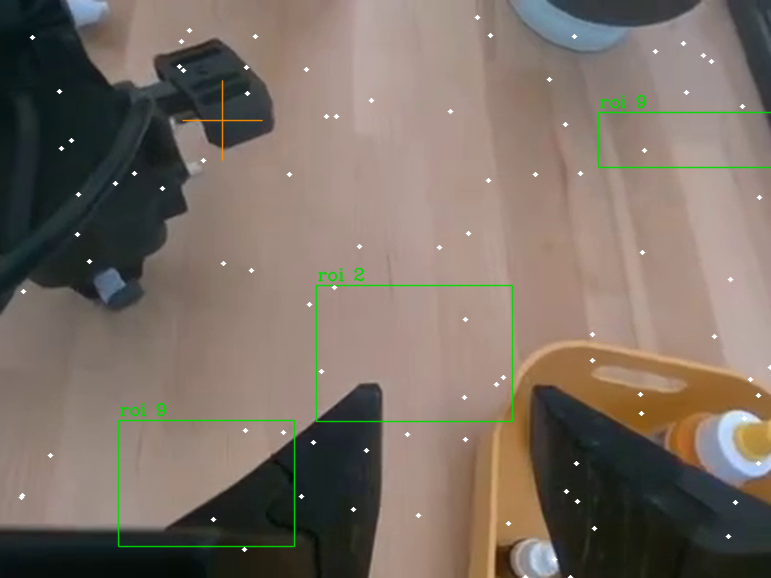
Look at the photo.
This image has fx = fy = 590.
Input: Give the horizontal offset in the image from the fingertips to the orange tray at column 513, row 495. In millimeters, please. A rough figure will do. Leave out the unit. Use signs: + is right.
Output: +51
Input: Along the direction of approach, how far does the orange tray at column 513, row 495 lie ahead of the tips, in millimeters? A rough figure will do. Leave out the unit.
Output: 159
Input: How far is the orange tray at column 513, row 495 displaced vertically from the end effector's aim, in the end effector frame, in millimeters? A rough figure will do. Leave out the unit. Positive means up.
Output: -134
